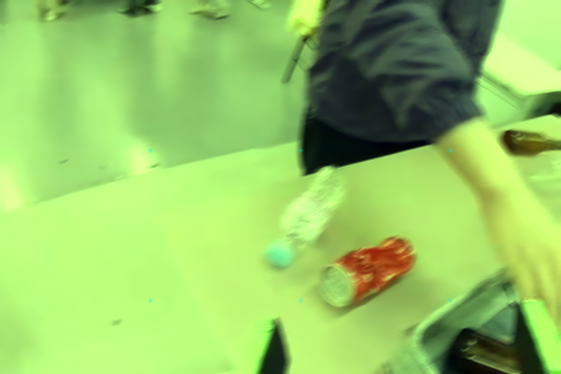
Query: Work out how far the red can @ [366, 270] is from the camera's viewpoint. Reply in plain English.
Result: In this image, the depth of the red can @ [366, 270] is roughly 50.7 cm.
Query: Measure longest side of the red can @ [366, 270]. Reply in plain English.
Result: At full length, the red can @ [366, 270] measures close to 13.3 cm.
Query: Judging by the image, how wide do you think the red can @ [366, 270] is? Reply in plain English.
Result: Edge to edge, the red can @ [366, 270] spans 6.0 cm.
